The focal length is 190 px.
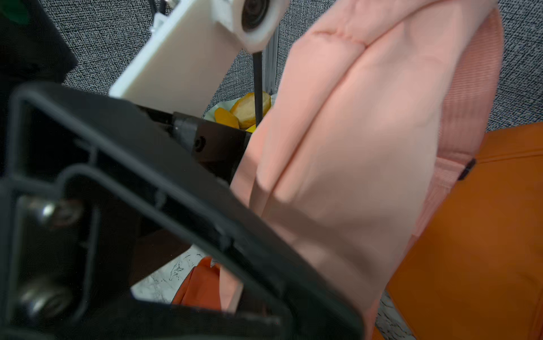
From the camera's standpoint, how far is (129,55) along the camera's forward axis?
49.4cm

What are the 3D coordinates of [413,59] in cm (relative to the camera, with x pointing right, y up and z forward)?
(5.1, 3.4, 6.5)

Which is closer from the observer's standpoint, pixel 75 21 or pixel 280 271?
pixel 280 271

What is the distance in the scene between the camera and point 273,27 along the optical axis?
8.1 cm

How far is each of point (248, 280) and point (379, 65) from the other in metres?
0.07

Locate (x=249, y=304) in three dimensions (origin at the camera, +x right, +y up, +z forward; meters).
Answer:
(-0.005, -0.040, 0.058)

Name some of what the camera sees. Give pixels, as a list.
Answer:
- ribbed strap (470,87)

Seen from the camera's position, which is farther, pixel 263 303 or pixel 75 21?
pixel 75 21

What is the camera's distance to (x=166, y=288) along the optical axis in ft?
1.15

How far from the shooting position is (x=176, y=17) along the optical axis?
0.07 metres

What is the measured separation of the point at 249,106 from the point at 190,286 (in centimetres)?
46.0

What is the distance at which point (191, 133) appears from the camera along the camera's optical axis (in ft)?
0.25

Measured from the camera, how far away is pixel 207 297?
30.4 centimetres

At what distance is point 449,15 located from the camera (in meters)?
0.06

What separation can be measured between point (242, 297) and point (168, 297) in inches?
14.64

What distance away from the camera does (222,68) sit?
0.09m

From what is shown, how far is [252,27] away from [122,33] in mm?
574

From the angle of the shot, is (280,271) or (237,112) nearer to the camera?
(280,271)
